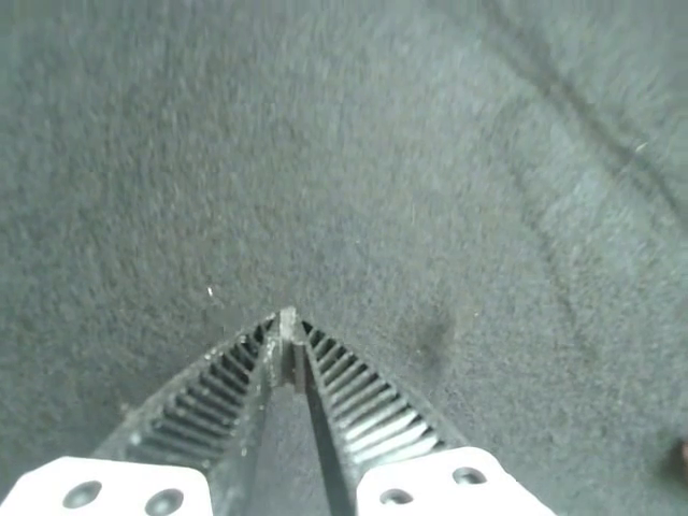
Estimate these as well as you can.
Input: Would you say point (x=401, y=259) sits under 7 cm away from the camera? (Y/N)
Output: N
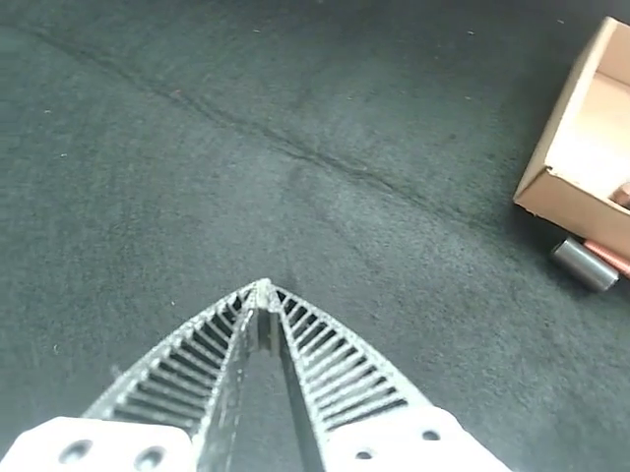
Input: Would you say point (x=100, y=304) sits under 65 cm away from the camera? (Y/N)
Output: Y
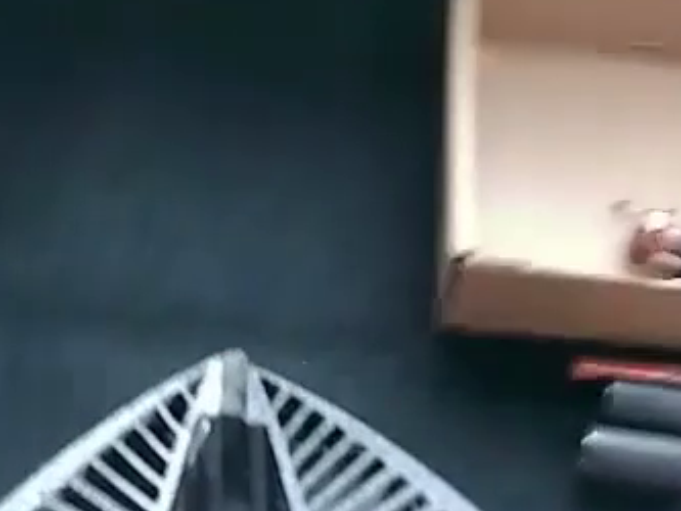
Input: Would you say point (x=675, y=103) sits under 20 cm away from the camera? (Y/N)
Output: N
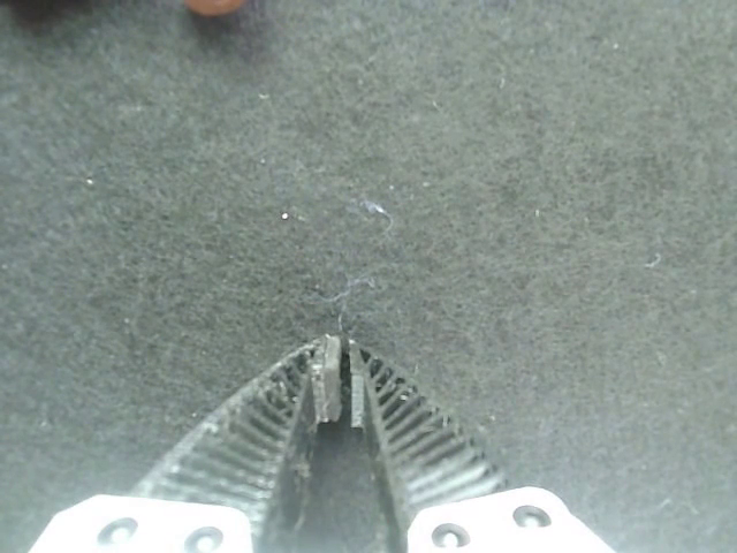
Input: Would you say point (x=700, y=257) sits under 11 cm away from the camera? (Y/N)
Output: N
